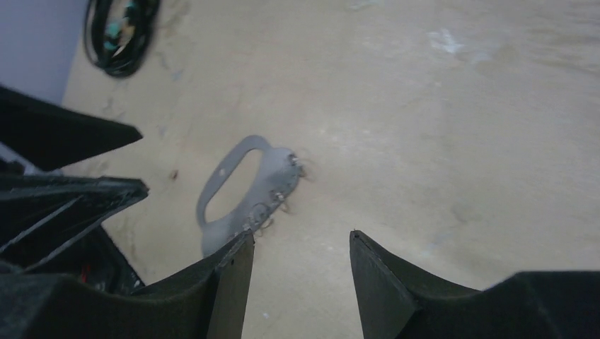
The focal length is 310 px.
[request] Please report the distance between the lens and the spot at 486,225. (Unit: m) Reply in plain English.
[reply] Seen from the camera, the spot at 486,225 lies at a depth of 0.186 meters.
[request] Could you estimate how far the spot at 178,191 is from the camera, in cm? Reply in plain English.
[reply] The z-distance from the camera to the spot at 178,191 is 35.5 centimeters.
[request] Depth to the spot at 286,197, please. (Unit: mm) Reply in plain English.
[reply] The camera is separated from the spot at 286,197 by 269 millimeters.
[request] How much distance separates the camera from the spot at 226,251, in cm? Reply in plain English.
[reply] In camera coordinates, the spot at 226,251 has a depth of 10.8 centimeters.
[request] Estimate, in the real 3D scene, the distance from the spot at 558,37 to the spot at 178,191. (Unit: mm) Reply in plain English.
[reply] The vector from the spot at 558,37 to the spot at 178,191 has a length of 357 millimeters.
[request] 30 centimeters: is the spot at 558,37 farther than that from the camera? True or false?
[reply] False.
